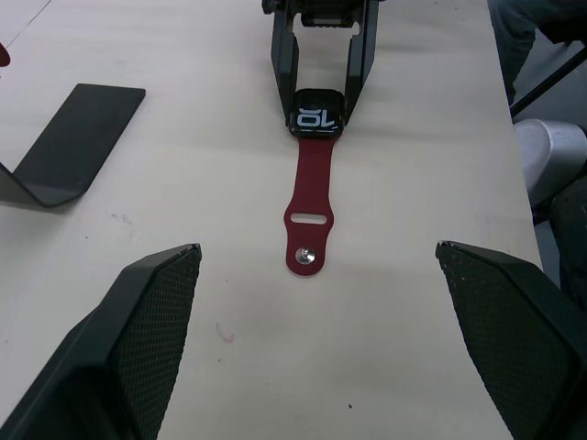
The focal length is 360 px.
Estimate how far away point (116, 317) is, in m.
0.061
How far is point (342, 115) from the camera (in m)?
0.244
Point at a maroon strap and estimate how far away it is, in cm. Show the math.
Location: (310, 199)
Edge pixels: (289, 206), (330, 207)
Span in pixels = √((330 − 289)² + (207 − 206)²) = 41 px
True span ≈ 2.5 cm
Depth = focal length × true span ÷ span in pixels = 360 × 2.5 ÷ 41 = 22.0 cm
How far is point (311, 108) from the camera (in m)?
0.246
